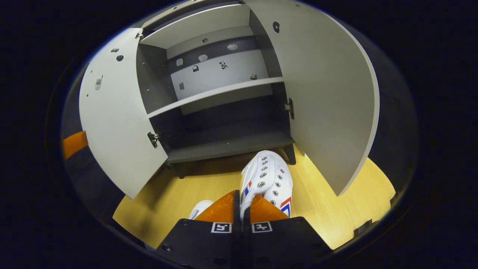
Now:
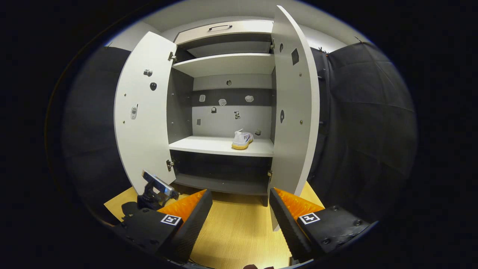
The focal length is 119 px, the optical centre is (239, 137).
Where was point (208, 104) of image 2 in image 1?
[188, 65]
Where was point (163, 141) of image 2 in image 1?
[139, 110]
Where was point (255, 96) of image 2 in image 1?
[239, 43]
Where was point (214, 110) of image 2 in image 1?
[196, 68]
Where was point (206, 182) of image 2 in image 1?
[207, 149]
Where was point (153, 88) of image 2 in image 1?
[119, 59]
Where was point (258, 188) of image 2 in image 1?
[278, 137]
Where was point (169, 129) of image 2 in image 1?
[145, 96]
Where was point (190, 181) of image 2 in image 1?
[188, 153]
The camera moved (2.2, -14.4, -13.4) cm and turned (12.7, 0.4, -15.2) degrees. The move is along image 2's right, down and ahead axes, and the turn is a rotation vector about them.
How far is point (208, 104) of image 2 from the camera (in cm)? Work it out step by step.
Match in image 1: (188, 65)
Lens distortion: too large to triangulate
Depth ~ 70.4 cm
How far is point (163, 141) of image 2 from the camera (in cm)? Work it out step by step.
Match in image 1: (139, 110)
Lens distortion: too large to triangulate
Depth ~ 44.9 cm
